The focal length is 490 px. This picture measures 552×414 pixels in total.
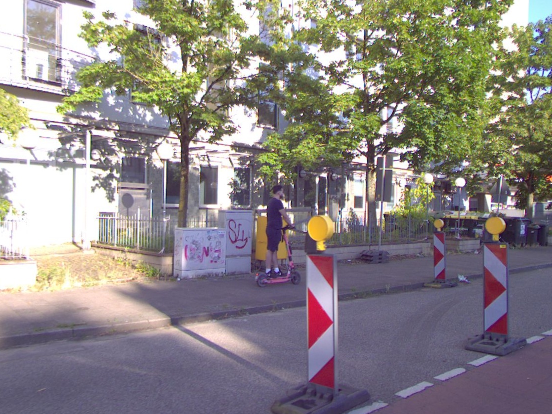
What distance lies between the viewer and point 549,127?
2301cm

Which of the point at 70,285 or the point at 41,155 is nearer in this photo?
the point at 70,285

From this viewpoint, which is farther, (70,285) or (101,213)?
(101,213)

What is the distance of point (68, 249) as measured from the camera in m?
12.1

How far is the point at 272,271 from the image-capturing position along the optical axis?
383 inches

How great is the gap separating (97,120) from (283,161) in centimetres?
619

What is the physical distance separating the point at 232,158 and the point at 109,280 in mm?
9795

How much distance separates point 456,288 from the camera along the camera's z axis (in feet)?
34.9

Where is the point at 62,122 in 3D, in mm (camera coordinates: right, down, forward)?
(-6097, -2328, 13567)

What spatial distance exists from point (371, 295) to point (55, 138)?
31.5 ft

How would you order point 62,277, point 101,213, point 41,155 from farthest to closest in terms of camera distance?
point 101,213 → point 41,155 → point 62,277

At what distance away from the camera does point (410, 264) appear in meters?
13.8

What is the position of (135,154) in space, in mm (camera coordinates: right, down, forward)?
(-4512, -1622, 15445)

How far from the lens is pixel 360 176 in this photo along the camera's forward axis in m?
24.7

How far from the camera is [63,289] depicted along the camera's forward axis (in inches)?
319

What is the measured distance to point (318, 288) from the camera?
9506 mm

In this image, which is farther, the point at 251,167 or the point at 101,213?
the point at 251,167

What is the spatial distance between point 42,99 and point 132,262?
573 centimetres

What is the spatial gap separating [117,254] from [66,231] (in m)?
3.33

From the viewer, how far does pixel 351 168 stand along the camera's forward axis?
23670 mm

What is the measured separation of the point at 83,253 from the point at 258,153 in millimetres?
6945

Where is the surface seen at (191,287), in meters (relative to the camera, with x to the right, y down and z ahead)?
(-1.54, 1.41, 8.81)

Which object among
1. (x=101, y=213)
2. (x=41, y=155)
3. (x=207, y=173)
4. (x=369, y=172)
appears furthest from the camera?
(x=207, y=173)
